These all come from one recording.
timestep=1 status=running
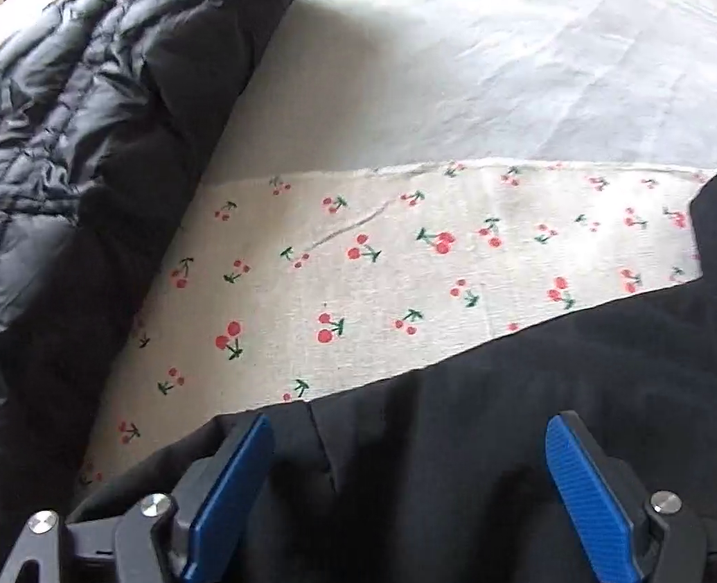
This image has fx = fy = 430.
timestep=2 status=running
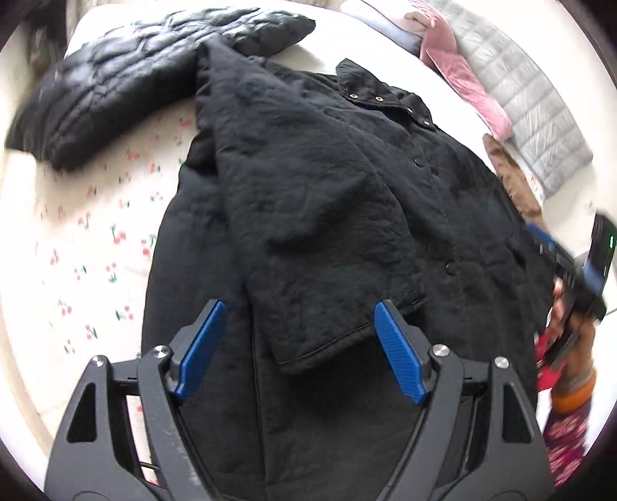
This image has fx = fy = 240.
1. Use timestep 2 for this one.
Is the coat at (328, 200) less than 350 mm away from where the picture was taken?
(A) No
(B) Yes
(B) Yes
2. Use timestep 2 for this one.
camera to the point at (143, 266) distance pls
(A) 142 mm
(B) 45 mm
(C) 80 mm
(A) 142 mm
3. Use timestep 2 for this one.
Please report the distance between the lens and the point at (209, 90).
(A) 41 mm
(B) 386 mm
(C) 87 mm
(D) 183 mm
(D) 183 mm
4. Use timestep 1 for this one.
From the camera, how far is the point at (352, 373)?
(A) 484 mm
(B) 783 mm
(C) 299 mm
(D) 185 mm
(D) 185 mm
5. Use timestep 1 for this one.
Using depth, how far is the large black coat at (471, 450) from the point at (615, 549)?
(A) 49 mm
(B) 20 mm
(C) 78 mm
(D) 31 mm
(C) 78 mm
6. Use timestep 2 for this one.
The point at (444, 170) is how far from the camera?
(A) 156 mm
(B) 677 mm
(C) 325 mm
(C) 325 mm
